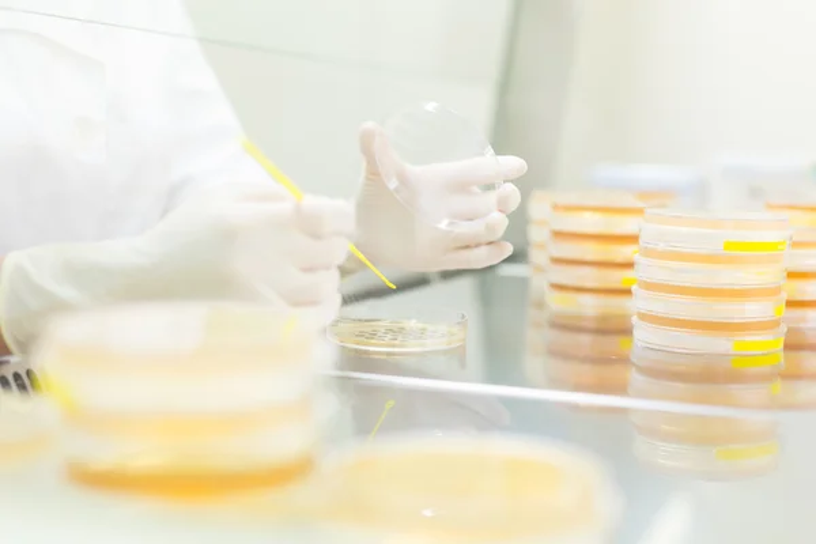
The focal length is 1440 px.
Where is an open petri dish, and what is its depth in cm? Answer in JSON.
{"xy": [399, 329], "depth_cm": 92.9}
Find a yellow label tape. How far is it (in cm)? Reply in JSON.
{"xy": [754, 246], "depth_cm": 88.0}
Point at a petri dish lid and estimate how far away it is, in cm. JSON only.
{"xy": [427, 151], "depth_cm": 85.5}
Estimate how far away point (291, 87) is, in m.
1.053
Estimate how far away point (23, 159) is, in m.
0.814
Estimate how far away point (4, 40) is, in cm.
80.5
